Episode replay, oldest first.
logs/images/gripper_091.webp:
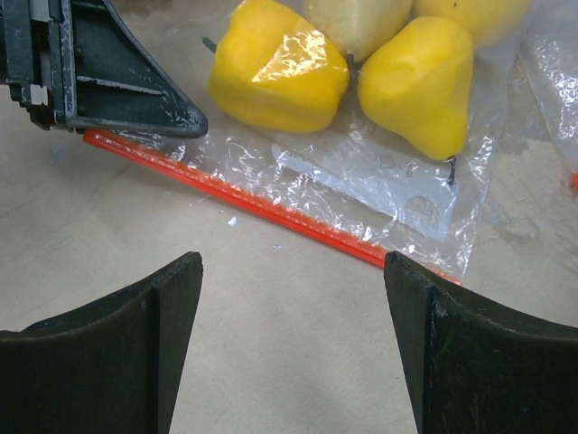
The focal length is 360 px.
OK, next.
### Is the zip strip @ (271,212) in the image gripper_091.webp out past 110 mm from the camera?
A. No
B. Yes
B

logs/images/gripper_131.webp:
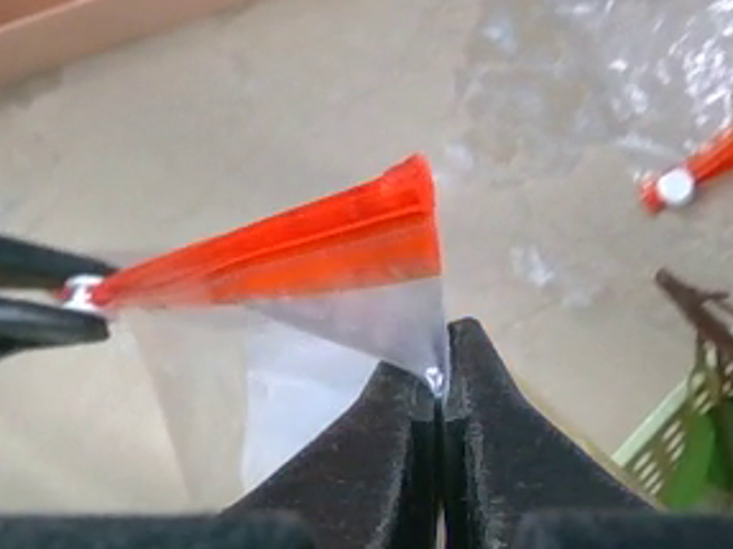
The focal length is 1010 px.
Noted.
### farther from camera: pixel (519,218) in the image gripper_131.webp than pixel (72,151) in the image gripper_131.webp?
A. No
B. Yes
A

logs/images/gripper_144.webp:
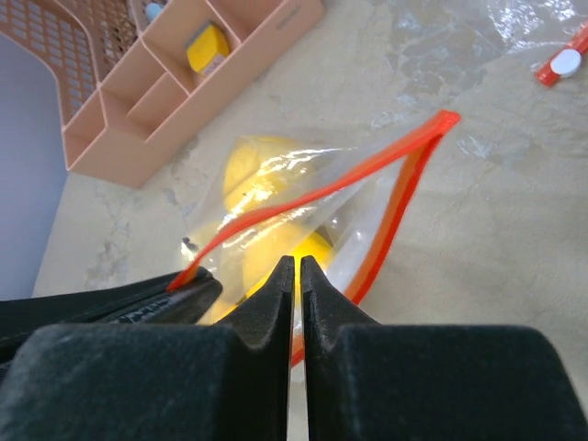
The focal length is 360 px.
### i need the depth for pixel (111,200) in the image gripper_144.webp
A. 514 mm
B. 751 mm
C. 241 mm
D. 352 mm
A

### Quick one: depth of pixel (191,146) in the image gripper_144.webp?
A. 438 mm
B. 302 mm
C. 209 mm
A

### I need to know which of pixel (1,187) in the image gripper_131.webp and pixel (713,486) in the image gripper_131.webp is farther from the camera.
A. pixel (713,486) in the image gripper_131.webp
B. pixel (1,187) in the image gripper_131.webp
B

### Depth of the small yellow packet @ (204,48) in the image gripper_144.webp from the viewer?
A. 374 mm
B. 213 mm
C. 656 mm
A

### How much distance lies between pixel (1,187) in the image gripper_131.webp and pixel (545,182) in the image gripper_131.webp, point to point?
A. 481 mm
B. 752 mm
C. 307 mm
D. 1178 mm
C

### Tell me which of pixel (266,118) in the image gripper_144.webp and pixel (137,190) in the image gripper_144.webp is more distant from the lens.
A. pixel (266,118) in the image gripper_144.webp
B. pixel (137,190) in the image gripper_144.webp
B

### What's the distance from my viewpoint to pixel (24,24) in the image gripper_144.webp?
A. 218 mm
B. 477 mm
B

